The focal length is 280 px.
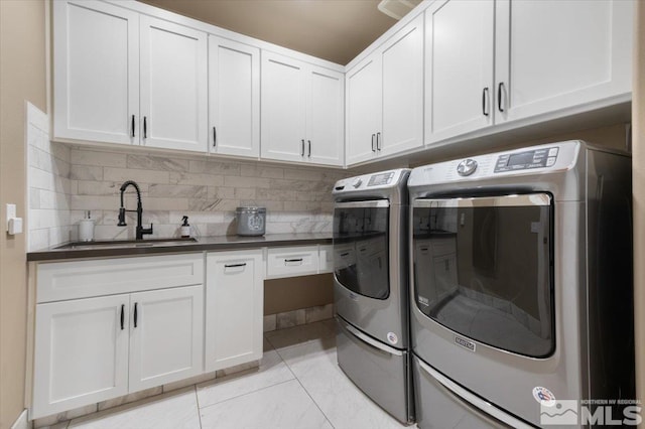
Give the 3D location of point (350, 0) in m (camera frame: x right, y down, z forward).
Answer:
(0.22, -1.68, 2.16)

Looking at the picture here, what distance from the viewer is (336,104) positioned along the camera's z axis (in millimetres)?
2574

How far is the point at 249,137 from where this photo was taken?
220cm

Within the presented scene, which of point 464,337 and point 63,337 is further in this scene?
point 63,337

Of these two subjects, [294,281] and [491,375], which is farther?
[294,281]

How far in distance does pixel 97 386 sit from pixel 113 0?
89.6 inches

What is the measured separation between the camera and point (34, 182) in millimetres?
1457

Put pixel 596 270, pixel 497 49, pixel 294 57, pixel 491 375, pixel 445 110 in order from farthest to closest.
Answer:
1. pixel 294 57
2. pixel 445 110
3. pixel 497 49
4. pixel 491 375
5. pixel 596 270

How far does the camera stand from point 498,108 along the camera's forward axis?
1387 mm

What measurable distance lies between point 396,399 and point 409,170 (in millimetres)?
1226

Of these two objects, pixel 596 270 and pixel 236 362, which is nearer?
pixel 596 270

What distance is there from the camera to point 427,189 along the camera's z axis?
1305mm

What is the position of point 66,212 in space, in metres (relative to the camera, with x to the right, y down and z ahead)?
(-1.70, -0.01, 1.83)

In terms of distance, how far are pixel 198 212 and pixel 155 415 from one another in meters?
1.39

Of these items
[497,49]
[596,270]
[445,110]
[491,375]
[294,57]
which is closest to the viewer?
[596,270]

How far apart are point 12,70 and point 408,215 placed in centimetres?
200

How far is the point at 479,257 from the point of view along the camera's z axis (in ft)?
3.55

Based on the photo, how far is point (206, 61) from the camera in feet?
6.61

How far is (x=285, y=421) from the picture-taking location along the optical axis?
4.87 feet

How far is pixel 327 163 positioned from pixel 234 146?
2.75 ft

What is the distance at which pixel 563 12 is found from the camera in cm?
113

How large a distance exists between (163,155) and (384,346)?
81.5 inches

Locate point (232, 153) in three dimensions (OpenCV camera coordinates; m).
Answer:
(-0.70, -0.47, 2.13)
